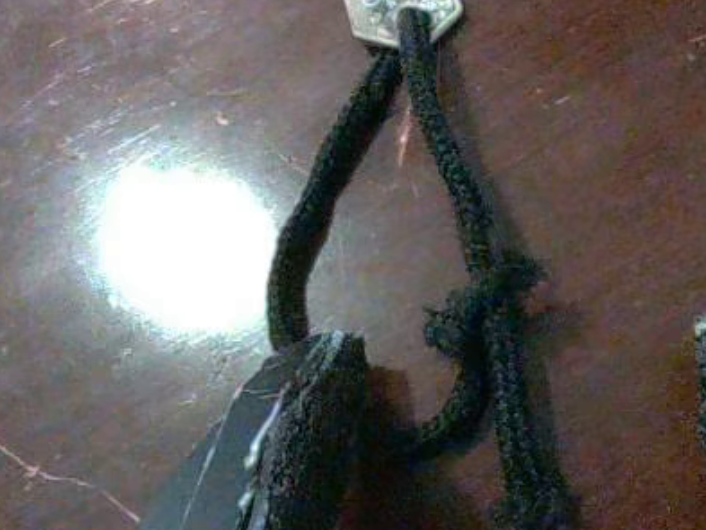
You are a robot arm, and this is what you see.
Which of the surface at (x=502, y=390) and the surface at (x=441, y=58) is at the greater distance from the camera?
the surface at (x=441, y=58)
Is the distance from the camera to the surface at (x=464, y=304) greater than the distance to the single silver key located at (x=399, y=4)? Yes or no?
no
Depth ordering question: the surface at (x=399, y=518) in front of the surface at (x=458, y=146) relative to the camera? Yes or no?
yes
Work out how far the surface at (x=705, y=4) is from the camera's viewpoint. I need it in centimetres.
approximately 13 centimetres
